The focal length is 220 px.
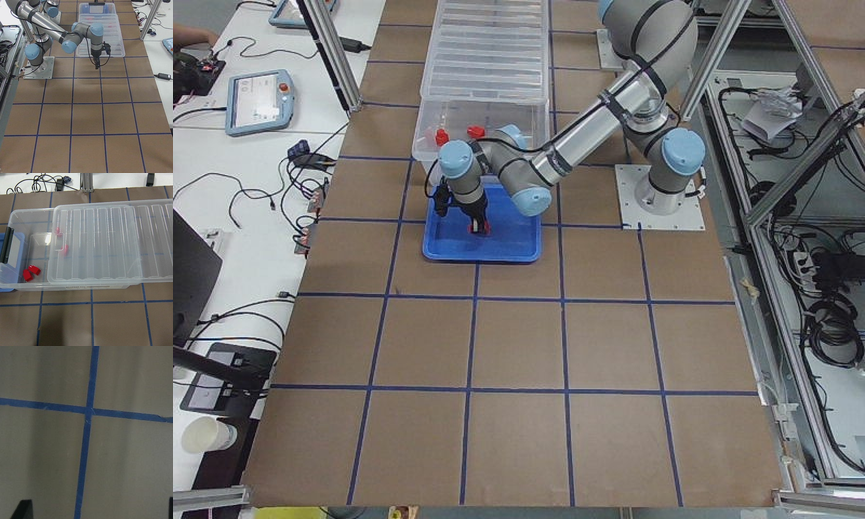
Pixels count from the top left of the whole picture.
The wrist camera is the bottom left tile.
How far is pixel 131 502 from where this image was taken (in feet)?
1.148

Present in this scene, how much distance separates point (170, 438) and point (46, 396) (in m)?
0.191

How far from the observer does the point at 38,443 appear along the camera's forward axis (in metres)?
0.324

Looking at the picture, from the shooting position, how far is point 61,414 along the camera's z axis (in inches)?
12.57

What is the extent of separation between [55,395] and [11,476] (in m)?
0.135

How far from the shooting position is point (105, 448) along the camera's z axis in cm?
33.3

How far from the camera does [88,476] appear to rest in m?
0.338

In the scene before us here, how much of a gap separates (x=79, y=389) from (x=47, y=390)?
0.045 metres

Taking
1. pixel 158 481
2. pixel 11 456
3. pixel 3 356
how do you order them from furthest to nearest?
pixel 158 481
pixel 11 456
pixel 3 356

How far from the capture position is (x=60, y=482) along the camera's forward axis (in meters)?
0.336

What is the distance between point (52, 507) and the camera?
0.342 metres

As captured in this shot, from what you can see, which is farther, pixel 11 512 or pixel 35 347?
pixel 11 512

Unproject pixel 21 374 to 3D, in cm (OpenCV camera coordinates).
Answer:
(-8.9, -8.1, 30.6)

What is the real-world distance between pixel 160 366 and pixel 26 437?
217 mm

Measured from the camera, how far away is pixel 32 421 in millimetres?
318

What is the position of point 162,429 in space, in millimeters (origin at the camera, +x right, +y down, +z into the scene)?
(113, -5, 334)

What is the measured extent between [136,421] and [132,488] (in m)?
0.103

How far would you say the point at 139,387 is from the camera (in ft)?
1.052

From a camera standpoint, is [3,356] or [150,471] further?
[150,471]

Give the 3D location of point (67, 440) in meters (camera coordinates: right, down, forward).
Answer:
(-0.028, 0.012, 0.327)

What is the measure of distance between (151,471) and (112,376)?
154 mm

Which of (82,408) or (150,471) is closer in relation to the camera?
(82,408)

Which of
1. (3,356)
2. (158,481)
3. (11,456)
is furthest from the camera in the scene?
(158,481)
